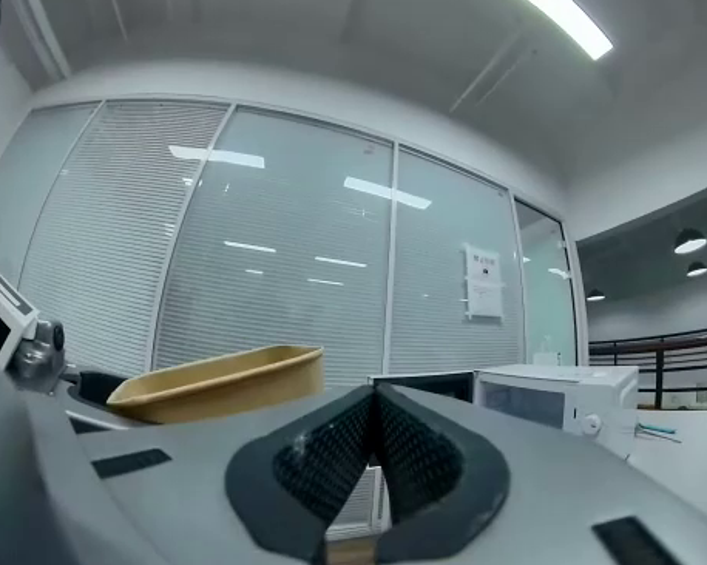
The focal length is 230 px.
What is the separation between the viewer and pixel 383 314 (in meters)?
1.167

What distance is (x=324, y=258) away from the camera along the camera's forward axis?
3.769ft

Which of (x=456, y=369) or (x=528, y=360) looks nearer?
(x=456, y=369)

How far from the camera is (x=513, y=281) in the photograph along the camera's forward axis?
1.424m

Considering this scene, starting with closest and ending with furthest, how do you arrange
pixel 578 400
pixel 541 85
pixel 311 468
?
pixel 311 468, pixel 578 400, pixel 541 85

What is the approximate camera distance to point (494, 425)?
0.221 ft

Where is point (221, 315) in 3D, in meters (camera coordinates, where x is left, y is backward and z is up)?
(0.594, -0.987, -0.152)

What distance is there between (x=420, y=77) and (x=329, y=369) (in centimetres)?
243.4

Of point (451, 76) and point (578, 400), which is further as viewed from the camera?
point (451, 76)

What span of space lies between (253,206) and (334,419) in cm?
122.5

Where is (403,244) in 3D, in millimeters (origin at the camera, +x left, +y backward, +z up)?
(-279, -1267, 211)

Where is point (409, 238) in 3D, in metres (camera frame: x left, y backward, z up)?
(-0.320, -1.283, 0.251)

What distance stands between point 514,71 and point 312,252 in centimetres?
262.5

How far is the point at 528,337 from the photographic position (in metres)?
1.371

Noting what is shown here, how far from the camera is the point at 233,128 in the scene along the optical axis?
1.151 metres

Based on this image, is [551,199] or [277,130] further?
[551,199]

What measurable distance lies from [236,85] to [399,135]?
1189 mm

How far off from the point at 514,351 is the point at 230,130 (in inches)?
89.29

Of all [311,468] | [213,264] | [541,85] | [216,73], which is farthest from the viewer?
[541,85]

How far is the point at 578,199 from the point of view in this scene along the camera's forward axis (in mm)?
1713

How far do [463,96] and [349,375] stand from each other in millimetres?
2193

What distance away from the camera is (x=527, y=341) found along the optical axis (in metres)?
1.343

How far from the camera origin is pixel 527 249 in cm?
157.9
